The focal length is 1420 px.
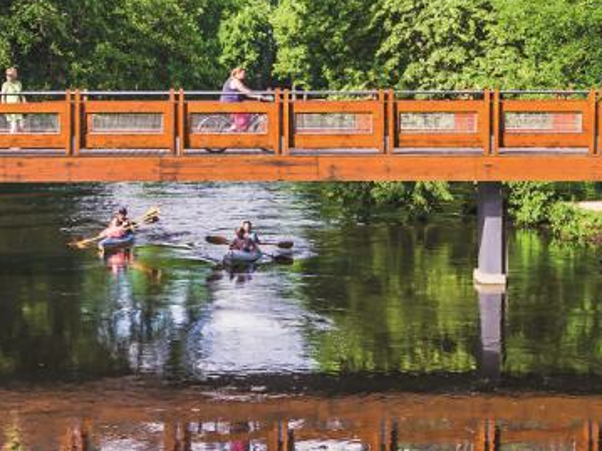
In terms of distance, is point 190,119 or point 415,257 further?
point 415,257

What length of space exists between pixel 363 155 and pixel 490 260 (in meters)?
4.10

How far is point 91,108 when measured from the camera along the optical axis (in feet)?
89.8

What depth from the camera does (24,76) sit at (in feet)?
191

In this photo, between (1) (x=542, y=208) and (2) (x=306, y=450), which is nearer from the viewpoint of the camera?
(2) (x=306, y=450)

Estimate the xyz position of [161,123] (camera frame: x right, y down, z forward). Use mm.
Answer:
(-2685, -1976, 27281)

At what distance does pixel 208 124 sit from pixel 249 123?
78cm

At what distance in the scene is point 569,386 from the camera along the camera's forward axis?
803 inches

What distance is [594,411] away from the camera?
18.8 m

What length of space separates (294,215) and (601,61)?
1450cm

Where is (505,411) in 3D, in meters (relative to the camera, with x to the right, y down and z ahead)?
(2.65, 2.42, 18.75)

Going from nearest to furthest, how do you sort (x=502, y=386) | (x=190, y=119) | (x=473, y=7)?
(x=502, y=386) < (x=190, y=119) < (x=473, y=7)

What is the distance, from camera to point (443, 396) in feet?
64.4

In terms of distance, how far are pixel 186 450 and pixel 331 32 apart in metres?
35.1

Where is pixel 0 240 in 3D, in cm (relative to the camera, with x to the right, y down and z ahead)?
(-851, 42, 3970)

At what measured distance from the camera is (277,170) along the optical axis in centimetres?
2751

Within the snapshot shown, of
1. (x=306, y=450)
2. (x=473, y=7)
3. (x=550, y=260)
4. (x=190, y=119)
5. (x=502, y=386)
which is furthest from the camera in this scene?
(x=473, y=7)

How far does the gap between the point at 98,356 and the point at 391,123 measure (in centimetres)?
837

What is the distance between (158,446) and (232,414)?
187cm

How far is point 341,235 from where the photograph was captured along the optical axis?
4087 cm

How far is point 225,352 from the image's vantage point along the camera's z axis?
22397 millimetres

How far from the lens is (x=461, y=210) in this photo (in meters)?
49.3
